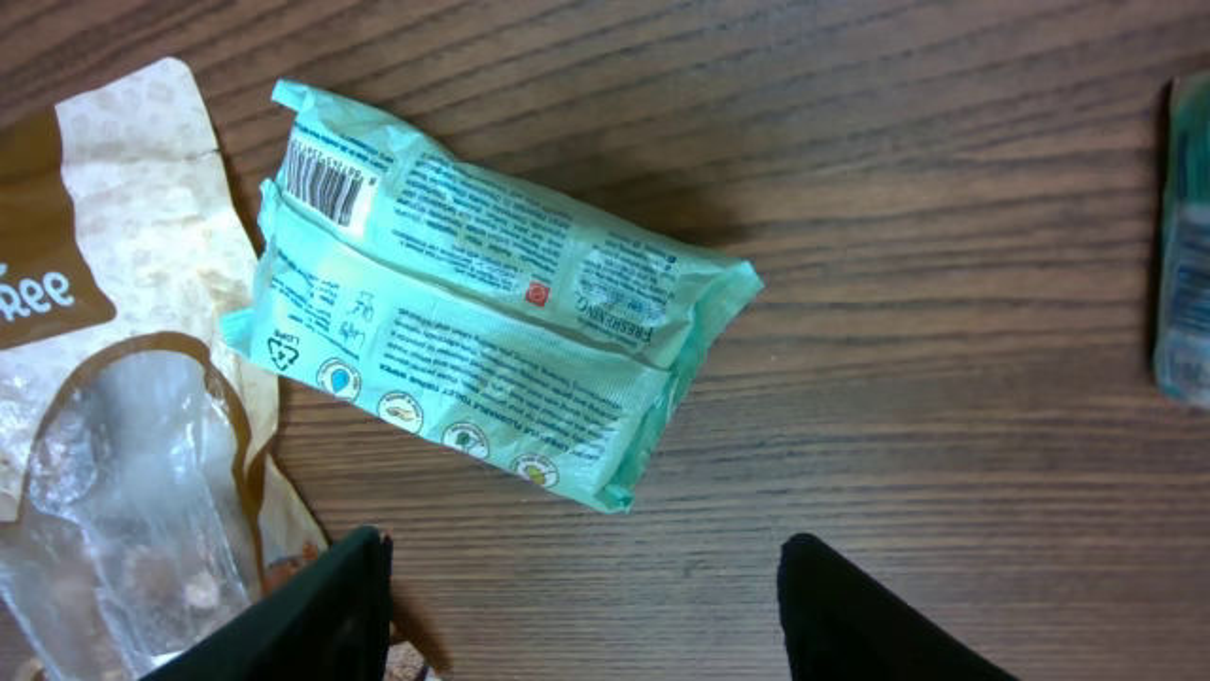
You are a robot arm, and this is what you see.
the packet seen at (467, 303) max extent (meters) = 0.124
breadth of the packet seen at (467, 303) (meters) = 0.070
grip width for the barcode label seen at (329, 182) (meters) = 0.013
